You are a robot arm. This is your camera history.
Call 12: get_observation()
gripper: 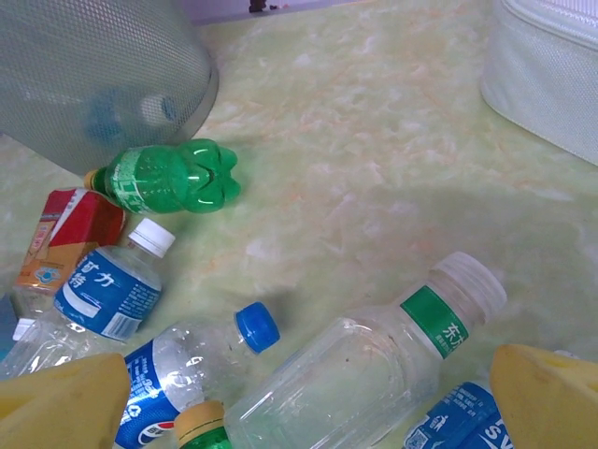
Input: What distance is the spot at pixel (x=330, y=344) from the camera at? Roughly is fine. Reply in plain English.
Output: The scene depth at the spot at pixel (x=330, y=344) is 190 mm.
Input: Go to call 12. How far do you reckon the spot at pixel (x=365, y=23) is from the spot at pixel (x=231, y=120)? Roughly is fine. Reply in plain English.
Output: The distance separating the spot at pixel (x=365, y=23) and the spot at pixel (x=231, y=120) is roughly 177 mm.
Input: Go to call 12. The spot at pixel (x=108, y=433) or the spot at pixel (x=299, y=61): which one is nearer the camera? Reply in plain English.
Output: For the spot at pixel (x=108, y=433) versus the spot at pixel (x=299, y=61), closer to the camera is the spot at pixel (x=108, y=433).
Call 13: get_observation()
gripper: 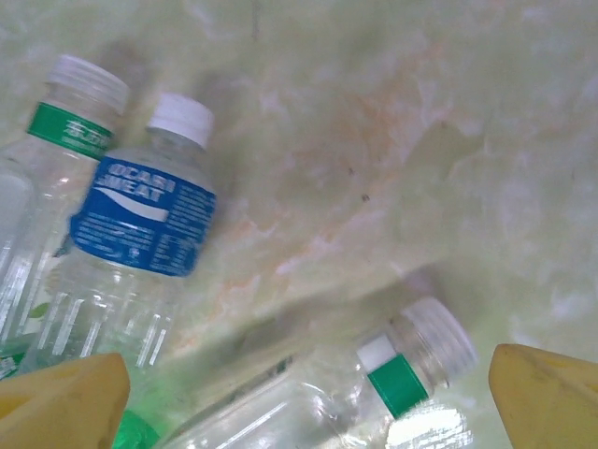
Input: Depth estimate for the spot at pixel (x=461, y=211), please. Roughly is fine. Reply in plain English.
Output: The distance from the camera to the spot at pixel (x=461, y=211) is 204 mm.
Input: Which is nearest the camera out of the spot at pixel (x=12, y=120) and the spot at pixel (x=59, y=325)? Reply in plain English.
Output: Between the spot at pixel (x=12, y=120) and the spot at pixel (x=59, y=325), the one more in the foreground is the spot at pixel (x=59, y=325).
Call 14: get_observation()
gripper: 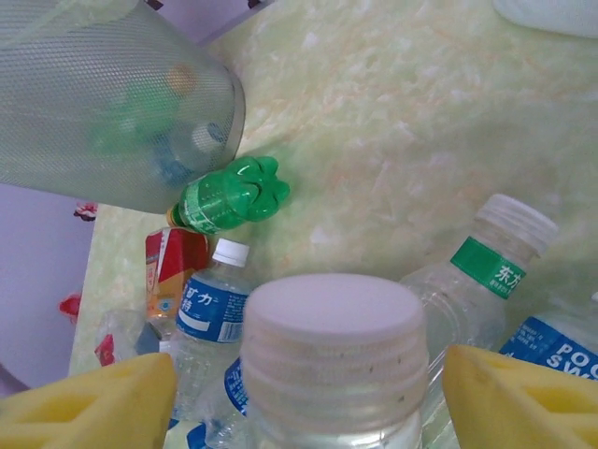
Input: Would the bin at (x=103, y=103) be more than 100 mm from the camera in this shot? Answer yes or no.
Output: yes
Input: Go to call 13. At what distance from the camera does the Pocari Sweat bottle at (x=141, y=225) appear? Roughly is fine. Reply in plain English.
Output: The distance between the lens and the Pocari Sweat bottle at (x=141, y=225) is 166 mm.
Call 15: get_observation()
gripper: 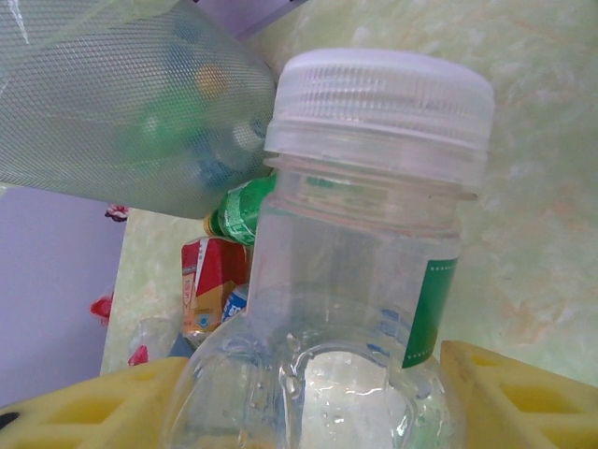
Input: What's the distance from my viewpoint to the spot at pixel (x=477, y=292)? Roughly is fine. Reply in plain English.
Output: From the viewpoint of this photo, the spot at pixel (x=477, y=292) is 240 mm away.
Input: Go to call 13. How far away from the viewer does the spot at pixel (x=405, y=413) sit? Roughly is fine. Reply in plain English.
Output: The distance from the camera to the spot at pixel (x=405, y=413) is 161 mm.
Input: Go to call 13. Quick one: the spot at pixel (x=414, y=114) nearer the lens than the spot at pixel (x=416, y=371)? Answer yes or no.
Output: no
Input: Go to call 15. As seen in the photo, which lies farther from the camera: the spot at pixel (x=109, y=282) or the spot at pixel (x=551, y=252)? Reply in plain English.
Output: Of the spot at pixel (x=109, y=282) and the spot at pixel (x=551, y=252), the one farther from the camera is the spot at pixel (x=109, y=282).
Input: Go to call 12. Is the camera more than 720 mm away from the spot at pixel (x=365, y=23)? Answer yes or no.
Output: no
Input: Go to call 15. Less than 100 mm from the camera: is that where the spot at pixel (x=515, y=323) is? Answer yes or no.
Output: no
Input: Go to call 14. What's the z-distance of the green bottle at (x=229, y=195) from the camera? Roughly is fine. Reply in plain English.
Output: Seen from the camera, the green bottle at (x=229, y=195) lies at a depth of 326 mm.
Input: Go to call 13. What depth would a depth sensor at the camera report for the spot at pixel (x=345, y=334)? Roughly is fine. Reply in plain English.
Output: Relative to the camera, the spot at pixel (x=345, y=334) sits at a depth of 207 mm.
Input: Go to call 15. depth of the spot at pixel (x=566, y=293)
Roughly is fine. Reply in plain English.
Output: Looking through the camera, the spot at pixel (x=566, y=293) is about 209 mm away.
